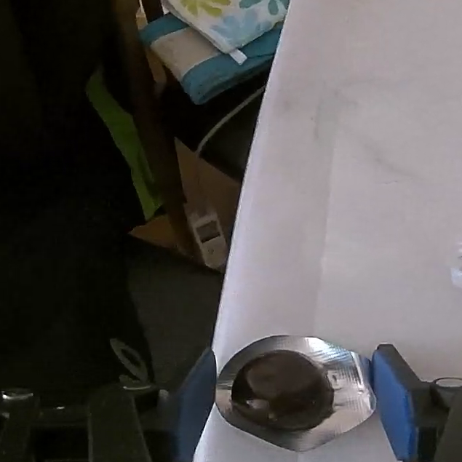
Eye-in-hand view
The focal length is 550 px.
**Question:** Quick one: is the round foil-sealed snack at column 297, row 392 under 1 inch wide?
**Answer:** No

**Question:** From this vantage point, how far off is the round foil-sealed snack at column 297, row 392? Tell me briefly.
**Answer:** Estimated at 5.7 inches.

